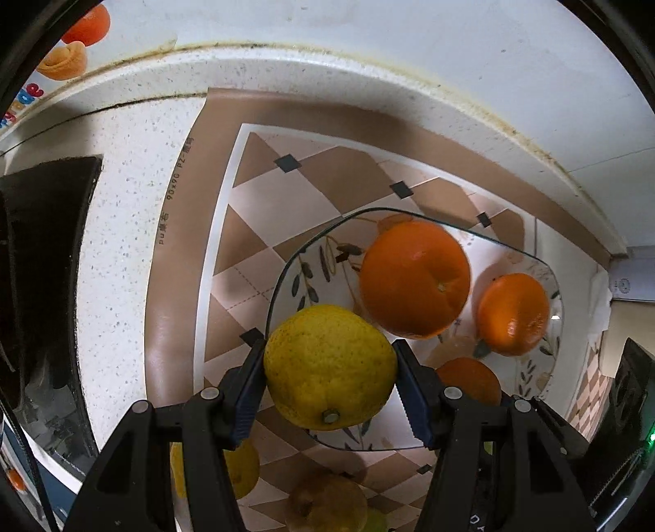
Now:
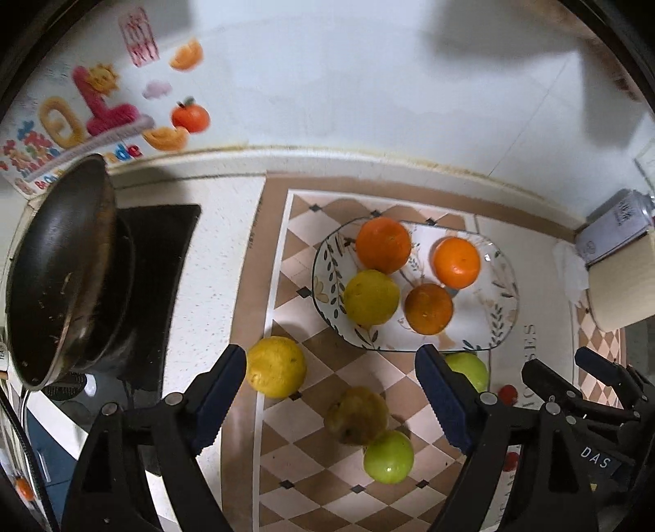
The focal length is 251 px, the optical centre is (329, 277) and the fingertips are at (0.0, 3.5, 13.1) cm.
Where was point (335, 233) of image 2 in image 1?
[323, 238]
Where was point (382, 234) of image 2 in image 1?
[423, 270]
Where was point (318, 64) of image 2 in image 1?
out of view
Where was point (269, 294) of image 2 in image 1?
[195, 336]
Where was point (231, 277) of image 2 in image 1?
[135, 296]
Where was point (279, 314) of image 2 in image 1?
[213, 370]
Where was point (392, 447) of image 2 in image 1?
out of view
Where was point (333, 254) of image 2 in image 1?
[311, 281]
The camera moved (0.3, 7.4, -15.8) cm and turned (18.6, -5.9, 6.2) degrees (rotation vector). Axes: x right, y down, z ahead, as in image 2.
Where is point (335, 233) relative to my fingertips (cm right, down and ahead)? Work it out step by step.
Match in image 1: (323, 238)
Lens distortion: small
Without the rotation = (323, 238) rotated by (-18.6, 5.9, -6.2) degrees = (349, 320)
Parallax in y = 320 − 233 = 87 px
Pixels from centre = 320 − 277 = 43 px
Depth = (focal length × move down − pixels from centre × move ahead) ÷ parallax = (251 × 7.4 − 43 × (-15.8)) ÷ 87 = (1857.4 − (-679.4)) ÷ 87 = 2536.8 ÷ 87 = 29.2 cm
Right of the camera = (x − centre x) × depth ÷ focal length = (335 − 329) × 29.2 ÷ 251 = 0.7 cm
Down from the camera = (y − centre y) × depth ÷ focal length = (233 − 277) × 29.2 ÷ 251 = -5.1 cm
From the fingertips = (right, down, depth) − fingertips = (0.7, -5.1, 29.2) − (0.0, 3.5, 13.1) = (0.7, -8.6, 16.1) cm
Between the fingers? no
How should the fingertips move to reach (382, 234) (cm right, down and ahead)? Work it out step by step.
Match in image 1: (423, 270)
Lens distortion: small
Without the rotation = (423, 270) rotated by (-18.6, 5.9, -6.2) degrees = (462, 342)
Parallax in y = 342 − 234 = 108 px
Pixels from centre = 342 − 277 = 65 px
Depth = (focal length × move down − pixels from centre × move ahead) ÷ parallax = (251 × 7.4 − 65 × (-15.8)) ÷ 108 = (1857.4 − (-1027)) ÷ 108 = 2884.4 ÷ 108 = 26.7 cm
Right of the camera = (x − centre x) × depth ÷ focal length = (382 − 329) × 26.7 ÷ 251 = 5.6 cm
Down from the camera = (y − centre y) × depth ÷ focal length = (234 − 277) × 26.7 ÷ 251 = -4.6 cm
From the fingertips = (right, down, depth) − fingertips = (5.6, -4.6, 26.7) − (0.0, 3.5, 13.1) = (5.6, -8.1, 13.6) cm
Between the fingers? no
